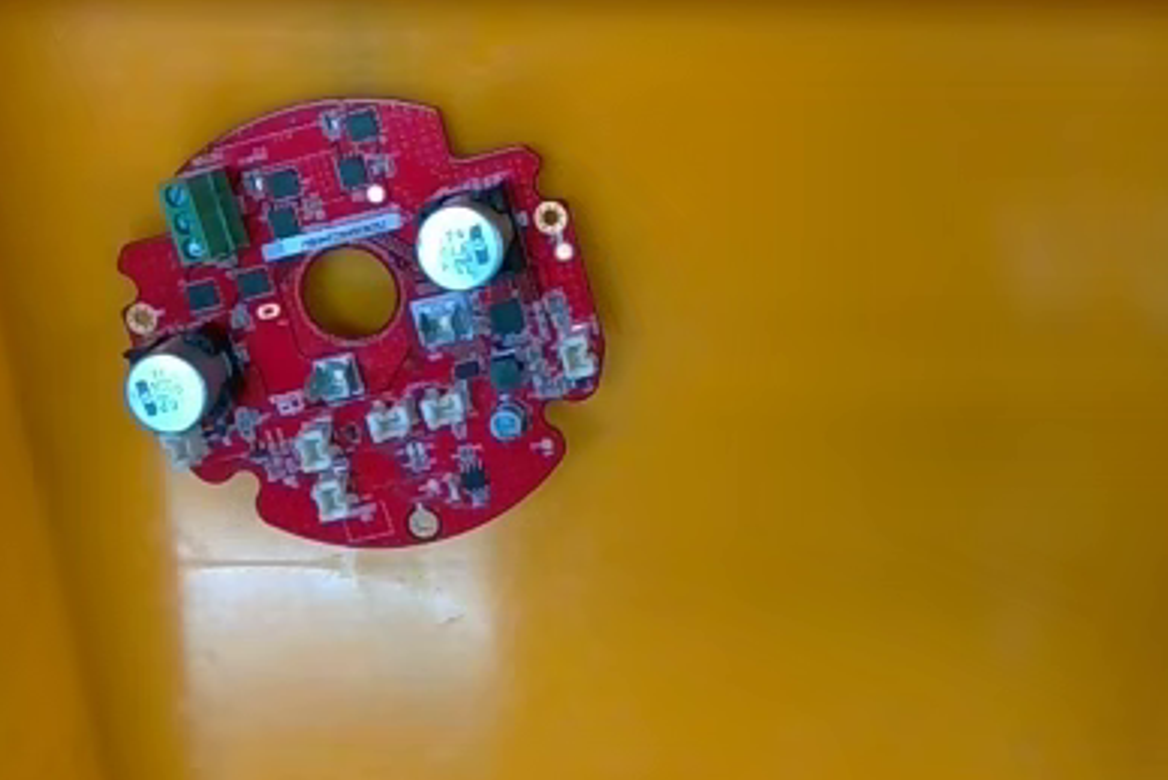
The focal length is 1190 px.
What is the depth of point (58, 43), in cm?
21.9
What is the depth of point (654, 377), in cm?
24.9
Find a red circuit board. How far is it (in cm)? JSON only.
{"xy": [326, 438], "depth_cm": 23.6}
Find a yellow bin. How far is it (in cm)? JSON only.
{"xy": [982, 305], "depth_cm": 24.3}
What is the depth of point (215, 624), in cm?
27.4
